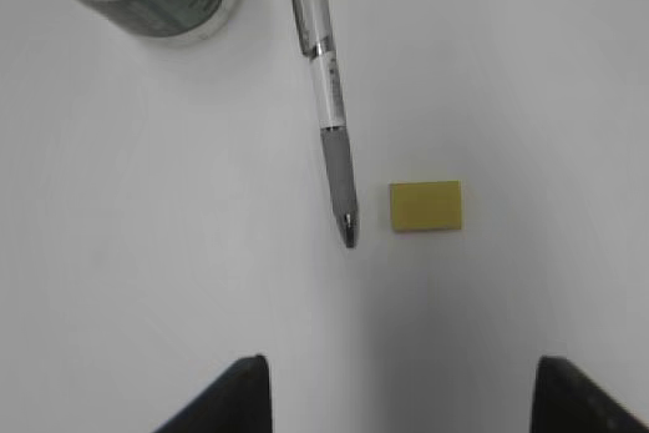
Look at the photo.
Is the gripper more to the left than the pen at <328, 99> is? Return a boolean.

False

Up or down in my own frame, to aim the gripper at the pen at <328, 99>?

It's up in the gripper's frame.

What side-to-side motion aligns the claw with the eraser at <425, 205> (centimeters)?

Close to 1.4 cm to the right.

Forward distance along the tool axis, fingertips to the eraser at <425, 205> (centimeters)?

Estimated 16.0 cm.

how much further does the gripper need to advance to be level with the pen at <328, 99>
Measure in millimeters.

Estimated 173 mm.

